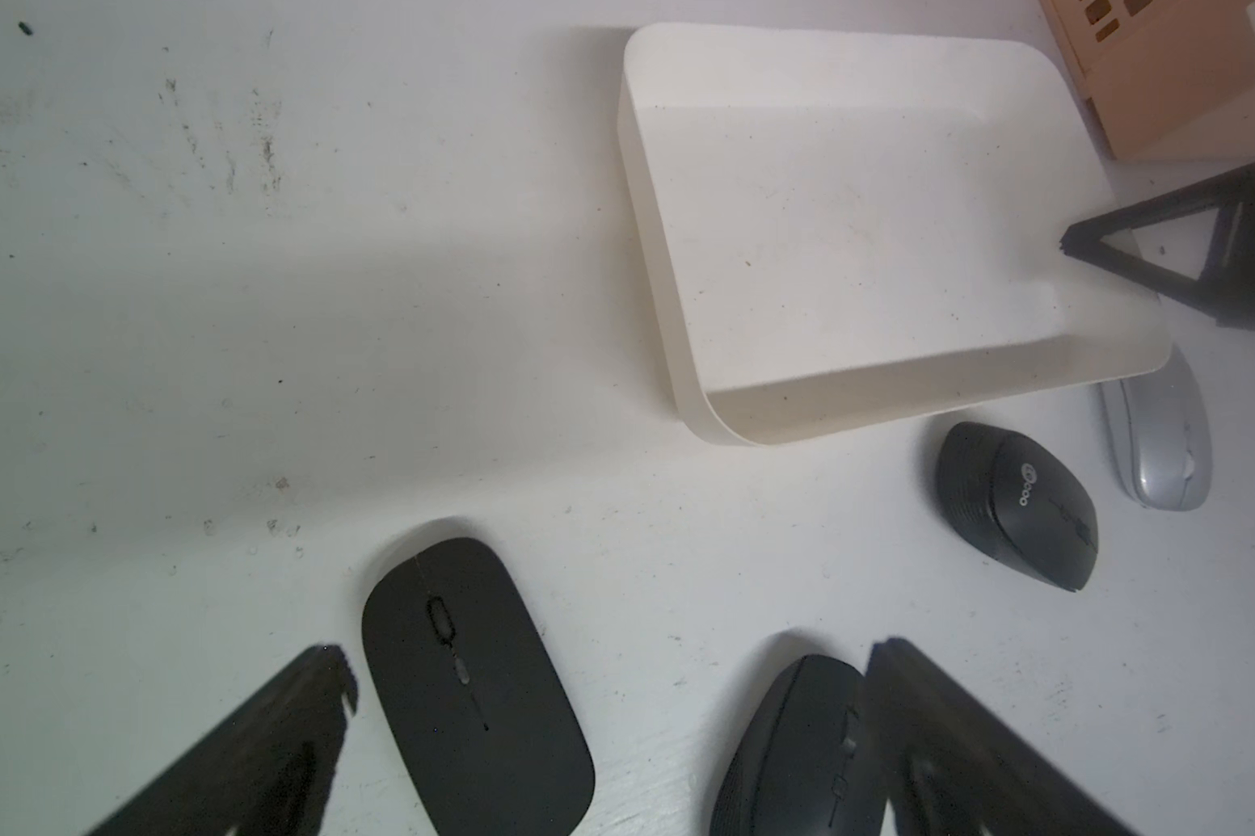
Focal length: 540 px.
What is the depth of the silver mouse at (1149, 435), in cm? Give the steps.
True size ~ 5.8 cm
Edge pixels: (1109, 446), (1207, 421)
Size in the image = sqrt((1207 - 1109)**2 + (446 - 421)**2) = 101 px
Distance from the camera = focal length * true size / size in the image = 540 * 5.8 / 101 = 31.0 cm
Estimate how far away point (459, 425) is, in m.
0.237
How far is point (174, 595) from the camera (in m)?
0.198
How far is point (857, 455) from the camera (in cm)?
28.0
